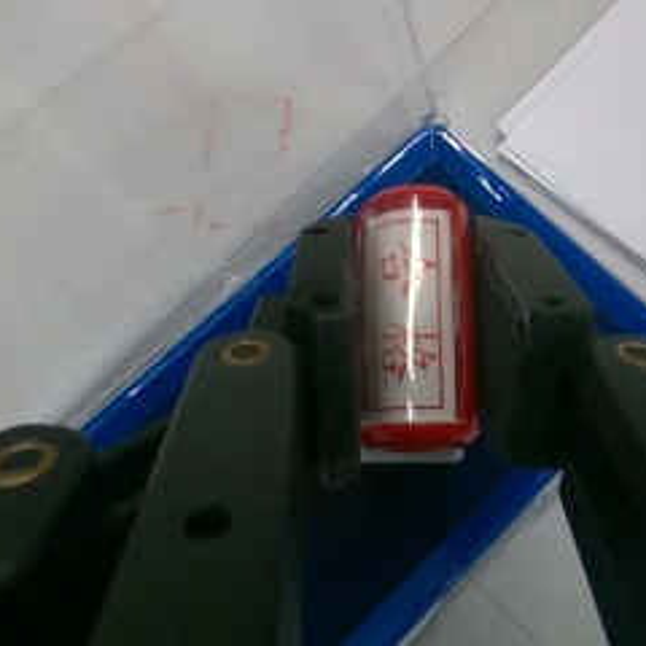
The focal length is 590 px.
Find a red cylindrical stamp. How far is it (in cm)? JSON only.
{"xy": [413, 224], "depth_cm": 10.8}
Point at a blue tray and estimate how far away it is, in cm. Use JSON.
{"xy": [402, 531], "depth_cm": 12.9}
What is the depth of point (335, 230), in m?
0.11
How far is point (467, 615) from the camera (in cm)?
13.7
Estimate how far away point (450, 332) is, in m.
0.10
